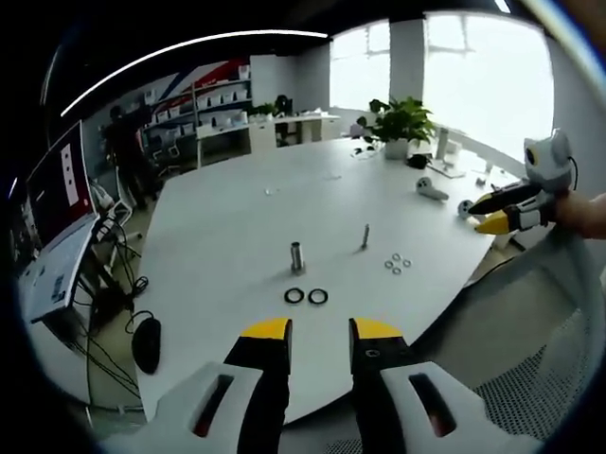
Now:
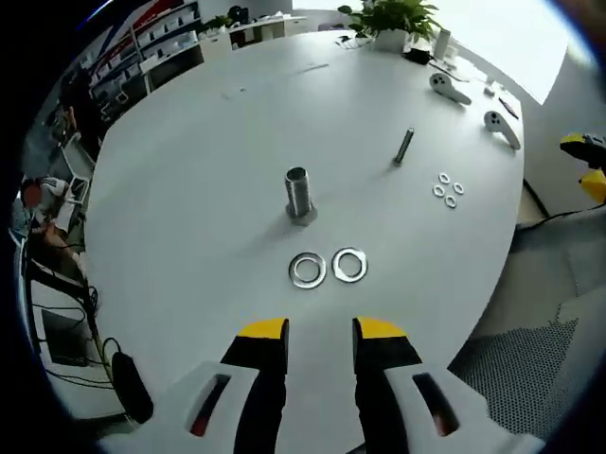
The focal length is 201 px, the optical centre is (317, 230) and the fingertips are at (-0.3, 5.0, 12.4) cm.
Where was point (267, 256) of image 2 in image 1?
[270, 289]
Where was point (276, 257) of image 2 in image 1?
[275, 289]
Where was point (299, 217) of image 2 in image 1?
[296, 269]
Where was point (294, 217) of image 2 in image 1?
[294, 269]
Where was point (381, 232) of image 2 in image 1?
[342, 283]
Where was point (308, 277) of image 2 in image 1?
[294, 300]
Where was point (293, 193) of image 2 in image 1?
[294, 255]
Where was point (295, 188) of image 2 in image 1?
[295, 253]
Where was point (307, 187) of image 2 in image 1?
[300, 254]
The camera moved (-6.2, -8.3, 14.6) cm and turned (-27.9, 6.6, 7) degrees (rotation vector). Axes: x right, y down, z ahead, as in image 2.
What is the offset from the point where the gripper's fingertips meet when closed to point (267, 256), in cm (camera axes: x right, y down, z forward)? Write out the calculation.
Same point in image 1: (270, 289)
Lens distortion: small
Without the rotation = (270, 289) rotated by (27.9, -6.6, -7) degrees = (248, 196)
Parallax in y = 196 - 256 = -60 px
Pixels from centre = 196 - 230 = -34 px
Depth = (focal length × move down - pixels from centre × move ahead) / parallax = (201 × (-8.3) - (-34) × 14.6) / (-60) = (-1668.3 - (-496.4)) / (-60) = -1171.9 / (-60) = 19.5 cm
Right of the camera ≈ -5.0 cm
Down from the camera ≈ 2.6 cm
From the fingertips = (right, down, depth) - fingertips = (-5.0, 2.6, 19.5) - (-0.3, 5.0, 12.4) = (-4.7, -2.4, 7.1) cm
Between the fingers? no
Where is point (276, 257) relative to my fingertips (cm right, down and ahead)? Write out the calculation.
Same point in image 1: (275, 289)
Lens distortion: small
Without the rotation = (275, 289) rotated by (27.9, -6.6, -7) degrees = (253, 196)
Parallax in y = 196 - 257 = -61 px
Pixels from centre = 196 - 230 = -34 px
Depth = (focal length × move down - pixels from centre × move ahead) / parallax = (201 × (-8.3) - (-34) × 14.6) / (-61) = (-1668.3 - (-496.4)) / (-61) = -1171.9 / (-61) = 19.2 cm
Right of the camera = (x - centre x) × depth / focal length = (276 - 317) × 19.2 / 201 = -3.9 cm
Down from the camera = (y - centre y) × depth / focal length = (257 - 230) × 19.2 / 201 = 2.6 cm
From the fingertips = (right, down, depth) - fingertips = (-3.9, 2.6, 19.2) - (-0.3, 5.0, 12.4) = (-3.6, -2.4, 6.8) cm
Between the fingers? no
